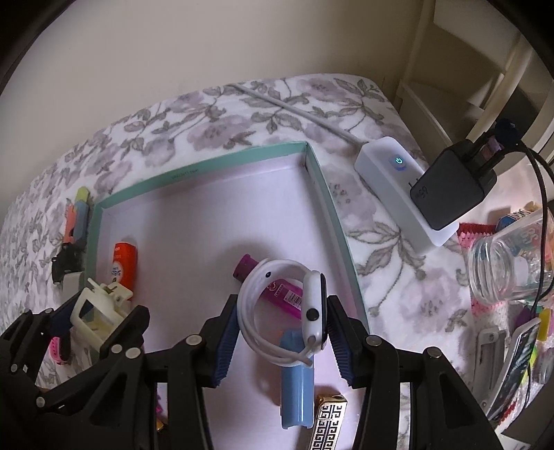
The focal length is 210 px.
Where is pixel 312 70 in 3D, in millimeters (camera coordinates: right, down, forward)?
(56, -299, 275)

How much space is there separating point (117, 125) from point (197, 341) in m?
0.406

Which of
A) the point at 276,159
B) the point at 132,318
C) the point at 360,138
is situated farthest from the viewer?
the point at 360,138

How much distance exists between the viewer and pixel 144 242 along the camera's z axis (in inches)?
6.94

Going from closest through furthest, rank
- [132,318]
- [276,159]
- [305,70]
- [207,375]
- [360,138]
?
1. [207,375]
2. [132,318]
3. [276,159]
4. [360,138]
5. [305,70]

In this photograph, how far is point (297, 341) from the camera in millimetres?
117

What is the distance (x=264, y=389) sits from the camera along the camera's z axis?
134mm

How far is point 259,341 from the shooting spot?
9.6 centimetres

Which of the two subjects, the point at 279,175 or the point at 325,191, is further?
the point at 279,175

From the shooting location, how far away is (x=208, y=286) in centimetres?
16.2

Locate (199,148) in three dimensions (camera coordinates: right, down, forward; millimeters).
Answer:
(-93, -109, 214)

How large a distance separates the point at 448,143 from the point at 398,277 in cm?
22.9

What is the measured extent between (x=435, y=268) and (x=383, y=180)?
0.313 ft

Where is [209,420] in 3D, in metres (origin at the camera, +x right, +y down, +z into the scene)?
(-0.058, 0.145, 0.123)

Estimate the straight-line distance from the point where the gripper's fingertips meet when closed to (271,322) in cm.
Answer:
3.2

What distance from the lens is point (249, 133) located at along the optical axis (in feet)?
0.713

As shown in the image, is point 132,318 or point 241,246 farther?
point 241,246

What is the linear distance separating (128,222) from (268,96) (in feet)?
0.765

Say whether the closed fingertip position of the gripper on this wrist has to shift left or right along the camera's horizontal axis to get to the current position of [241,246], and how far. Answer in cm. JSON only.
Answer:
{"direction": "left", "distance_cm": 3.3}

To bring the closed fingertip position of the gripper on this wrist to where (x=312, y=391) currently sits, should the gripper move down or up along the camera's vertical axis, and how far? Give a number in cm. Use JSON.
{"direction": "down", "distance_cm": 4.9}

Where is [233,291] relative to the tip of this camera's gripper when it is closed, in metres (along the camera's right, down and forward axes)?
(-0.037, 0.001, 0.031)

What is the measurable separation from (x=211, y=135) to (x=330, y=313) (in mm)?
228

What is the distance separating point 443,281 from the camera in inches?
6.16

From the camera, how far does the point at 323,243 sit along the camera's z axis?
0.170 meters

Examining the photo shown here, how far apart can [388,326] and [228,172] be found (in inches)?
7.65

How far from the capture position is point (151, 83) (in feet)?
0.782
